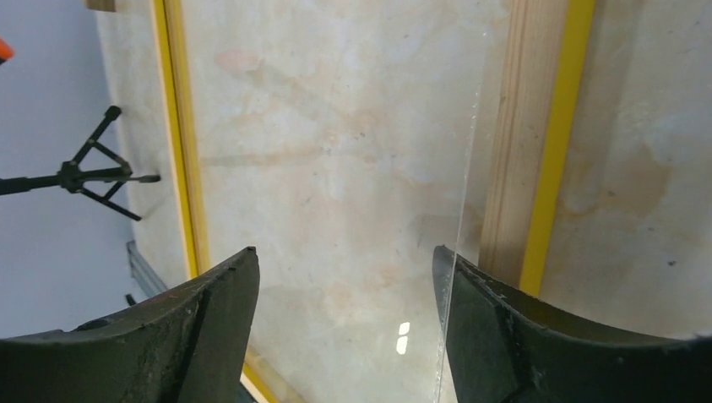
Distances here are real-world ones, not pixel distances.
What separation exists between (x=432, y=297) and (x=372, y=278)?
0.129ft

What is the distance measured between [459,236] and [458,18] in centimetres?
8.4

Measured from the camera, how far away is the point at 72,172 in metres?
0.462

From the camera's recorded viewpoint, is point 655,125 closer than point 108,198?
Yes

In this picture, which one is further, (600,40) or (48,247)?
(48,247)

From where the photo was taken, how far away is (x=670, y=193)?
3.88 inches

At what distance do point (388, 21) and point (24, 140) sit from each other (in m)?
0.659

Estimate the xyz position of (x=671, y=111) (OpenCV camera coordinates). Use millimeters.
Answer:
(83, -24, 95)

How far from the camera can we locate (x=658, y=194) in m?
0.101

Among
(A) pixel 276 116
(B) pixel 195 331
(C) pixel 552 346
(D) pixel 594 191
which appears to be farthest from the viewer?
(A) pixel 276 116

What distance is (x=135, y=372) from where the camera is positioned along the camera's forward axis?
0.204 feet

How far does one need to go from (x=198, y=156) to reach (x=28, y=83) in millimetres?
420

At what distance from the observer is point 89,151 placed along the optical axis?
511 mm

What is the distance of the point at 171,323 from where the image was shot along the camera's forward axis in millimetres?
75

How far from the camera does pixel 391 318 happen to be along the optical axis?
192mm

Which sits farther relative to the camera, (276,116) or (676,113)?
(276,116)

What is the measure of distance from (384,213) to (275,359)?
199 mm

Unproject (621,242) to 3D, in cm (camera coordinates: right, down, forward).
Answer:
(8.0, 1.3, 10.9)

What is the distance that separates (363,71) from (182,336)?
136mm

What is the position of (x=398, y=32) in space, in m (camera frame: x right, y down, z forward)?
(0.018, -0.071, 0.153)

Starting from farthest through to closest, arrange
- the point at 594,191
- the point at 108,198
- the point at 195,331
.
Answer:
1. the point at 108,198
2. the point at 594,191
3. the point at 195,331

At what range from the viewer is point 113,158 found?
506 mm

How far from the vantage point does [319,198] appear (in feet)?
0.710
